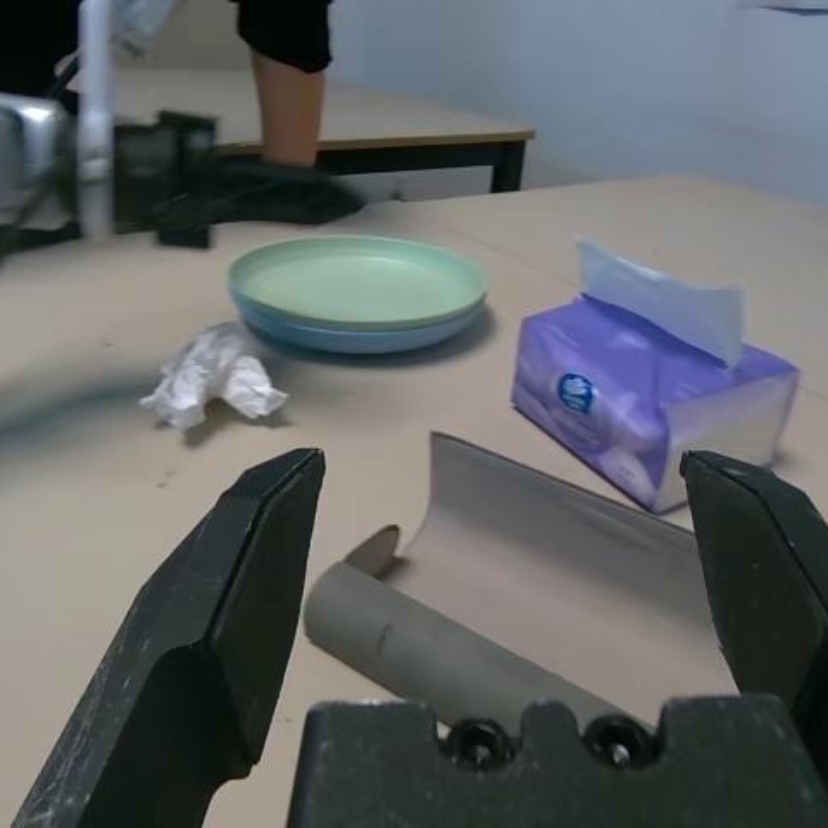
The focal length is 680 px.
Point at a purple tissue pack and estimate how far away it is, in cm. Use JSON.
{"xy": [632, 397], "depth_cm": 32.7}
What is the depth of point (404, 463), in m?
0.35
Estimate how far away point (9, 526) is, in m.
0.28
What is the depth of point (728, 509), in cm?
10.7
